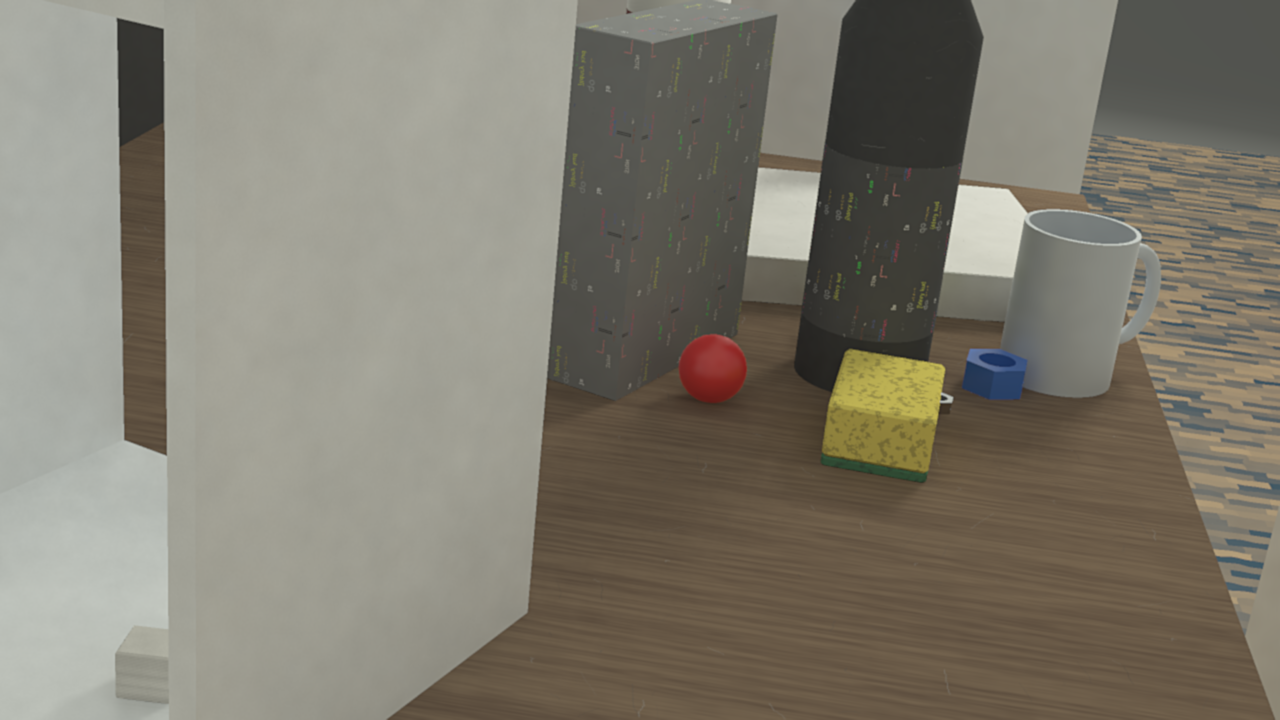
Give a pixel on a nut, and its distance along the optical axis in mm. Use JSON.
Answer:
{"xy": [994, 374], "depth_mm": 1117}

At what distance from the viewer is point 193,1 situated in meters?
0.51

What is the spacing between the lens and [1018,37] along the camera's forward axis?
169.9 centimetres

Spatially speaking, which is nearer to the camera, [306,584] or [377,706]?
[306,584]

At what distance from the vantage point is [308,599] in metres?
0.65

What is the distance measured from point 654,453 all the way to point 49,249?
35.5cm

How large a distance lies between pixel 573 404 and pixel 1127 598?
0.35 m

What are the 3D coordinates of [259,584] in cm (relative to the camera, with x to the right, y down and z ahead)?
(-13.7, 8.1, 61.6)

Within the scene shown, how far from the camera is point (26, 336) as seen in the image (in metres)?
0.84

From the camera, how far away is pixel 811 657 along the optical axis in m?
0.80

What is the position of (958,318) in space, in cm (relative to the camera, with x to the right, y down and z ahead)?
(23.6, -3.1, 126.8)

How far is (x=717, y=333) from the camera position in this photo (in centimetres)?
116.1

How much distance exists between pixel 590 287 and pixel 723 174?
126 millimetres

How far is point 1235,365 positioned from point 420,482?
3.31m

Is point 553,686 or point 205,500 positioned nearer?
point 205,500

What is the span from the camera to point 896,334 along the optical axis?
109.0 cm

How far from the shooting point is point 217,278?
0.55m

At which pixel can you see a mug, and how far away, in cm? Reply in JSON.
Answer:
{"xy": [1075, 299], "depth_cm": 111.7}

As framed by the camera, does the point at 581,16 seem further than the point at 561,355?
Yes
